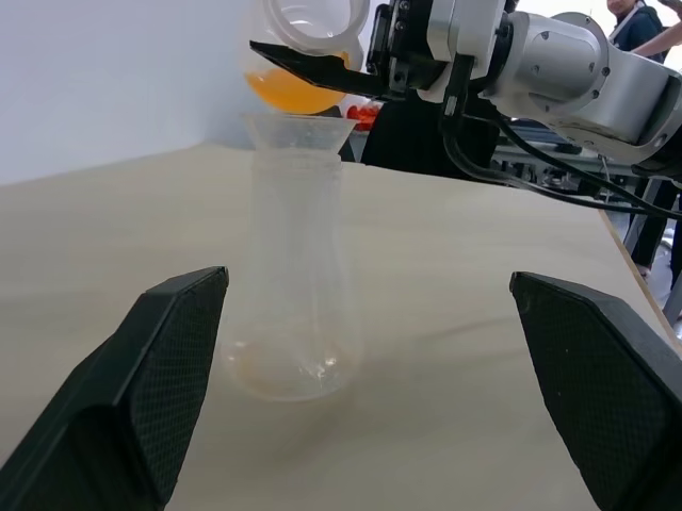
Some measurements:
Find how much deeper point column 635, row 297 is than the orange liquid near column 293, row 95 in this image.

13.8 centimetres

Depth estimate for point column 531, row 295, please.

9.4 centimetres

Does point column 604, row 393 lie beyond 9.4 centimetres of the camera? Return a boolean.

false

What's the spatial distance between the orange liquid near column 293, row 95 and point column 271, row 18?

5.4 centimetres

